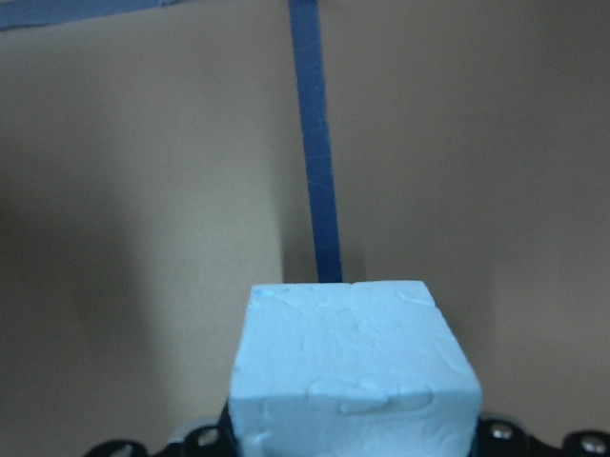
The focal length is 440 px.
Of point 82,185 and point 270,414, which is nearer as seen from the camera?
point 270,414

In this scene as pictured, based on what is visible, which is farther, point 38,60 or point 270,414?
point 38,60

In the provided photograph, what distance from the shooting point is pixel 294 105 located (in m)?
0.16

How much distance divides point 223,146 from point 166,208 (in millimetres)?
35

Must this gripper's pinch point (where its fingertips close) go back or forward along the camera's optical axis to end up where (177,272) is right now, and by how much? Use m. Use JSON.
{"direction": "forward", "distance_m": 0.024}

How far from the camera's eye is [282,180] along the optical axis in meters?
0.17

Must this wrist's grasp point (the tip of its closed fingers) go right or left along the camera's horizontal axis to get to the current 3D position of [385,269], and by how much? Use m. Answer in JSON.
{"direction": "right", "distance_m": 0.019}

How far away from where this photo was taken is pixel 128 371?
19.8 cm

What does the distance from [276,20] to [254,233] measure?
0.261ft

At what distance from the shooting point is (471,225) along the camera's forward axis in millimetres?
169

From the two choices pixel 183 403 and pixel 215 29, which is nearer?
pixel 215 29

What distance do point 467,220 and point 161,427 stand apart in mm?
165

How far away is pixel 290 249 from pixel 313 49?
3.00 inches

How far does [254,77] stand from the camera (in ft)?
0.53

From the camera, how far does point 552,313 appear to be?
175mm

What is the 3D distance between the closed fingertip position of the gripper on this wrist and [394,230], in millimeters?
63

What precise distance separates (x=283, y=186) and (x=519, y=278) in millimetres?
99

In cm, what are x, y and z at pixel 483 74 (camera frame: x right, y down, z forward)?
(6.1, -5.3, 15.5)

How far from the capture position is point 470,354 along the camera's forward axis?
182mm

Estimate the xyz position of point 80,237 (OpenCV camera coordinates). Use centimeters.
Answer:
(-9.6, 0.5, 18.3)

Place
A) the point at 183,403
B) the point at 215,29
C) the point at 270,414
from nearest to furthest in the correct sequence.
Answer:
1. the point at 270,414
2. the point at 215,29
3. the point at 183,403

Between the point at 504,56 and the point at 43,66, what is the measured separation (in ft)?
0.56

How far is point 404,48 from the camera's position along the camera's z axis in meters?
0.15

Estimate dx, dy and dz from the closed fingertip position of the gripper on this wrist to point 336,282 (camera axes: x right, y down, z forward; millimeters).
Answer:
(0, -37, 19)

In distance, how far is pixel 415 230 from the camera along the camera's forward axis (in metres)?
0.17

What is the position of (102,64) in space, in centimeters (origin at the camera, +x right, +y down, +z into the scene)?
(-7.8, -6.0, 16.4)

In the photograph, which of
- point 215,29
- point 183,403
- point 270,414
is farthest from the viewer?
point 183,403
